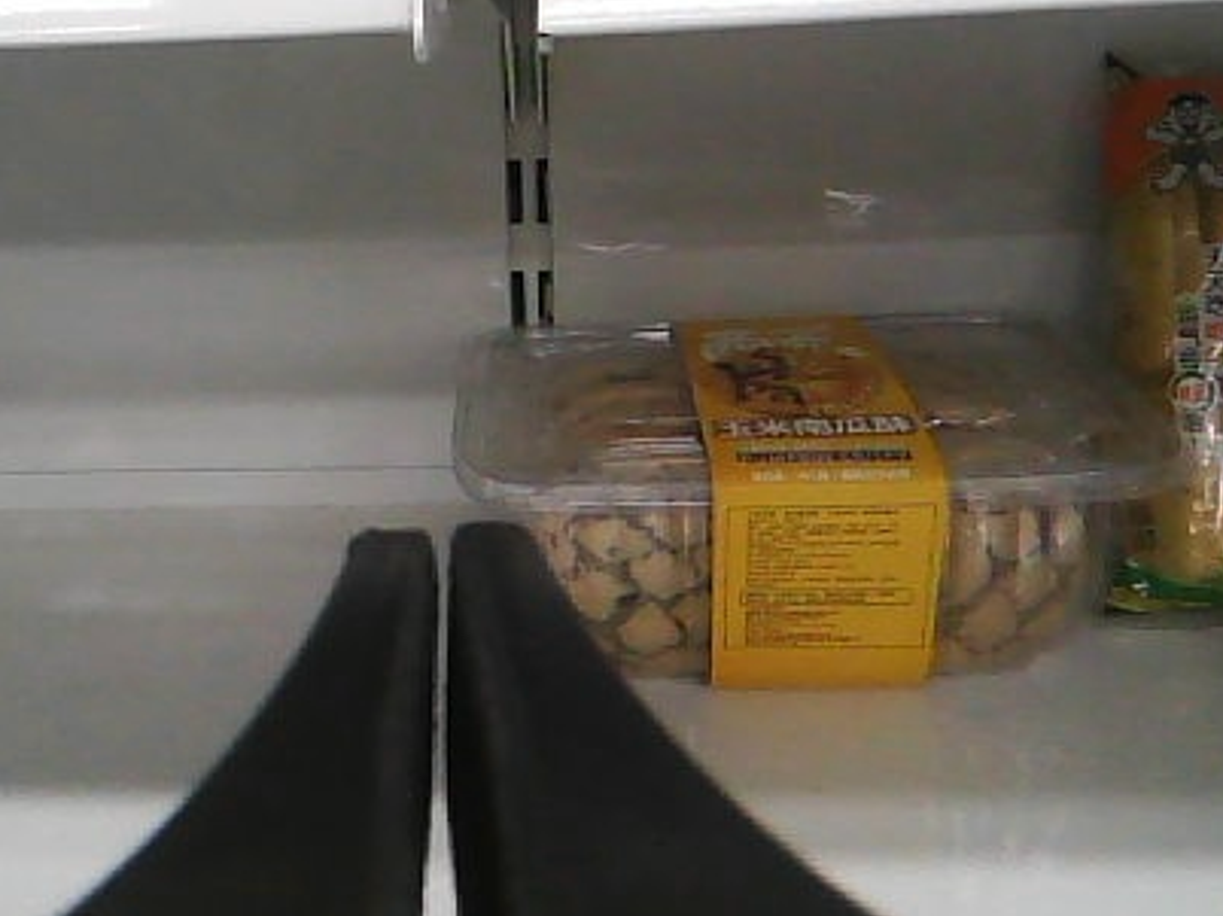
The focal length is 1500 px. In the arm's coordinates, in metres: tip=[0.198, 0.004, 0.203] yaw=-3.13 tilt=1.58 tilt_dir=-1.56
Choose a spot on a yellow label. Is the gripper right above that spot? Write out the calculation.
Yellow label: at (798, 497)
Spot straight below the gripper: below the image
Gap right in the image ~ 0.114 m
Gap up in the image ~ 0.320 m
Image right, in the arm's axes = (cos(yaw), sin(yaw)) = (cos(-3.13), sin(-3.13)) = (-1.000, -0.012)
Image up, in the arm's axes = (-sin(yaw), cos(yaw)) = (0.012, -1.000)
Move = gap right * image right + gap up * image up = 0.114 * (-1.000, -0.012) + 0.320 * (0.012, -1.000) = (-0.110, -0.321) m
New position = tip + move = (0.198, 0.004) + (-0.110, -0.321) = (0.088, -0.317) m
Length of the move = sqrt((-0.110)**2 + (-0.321)**2) = 0.339 m
Lined up (within 0.02 m)? 0.339 >= 0.02, so no
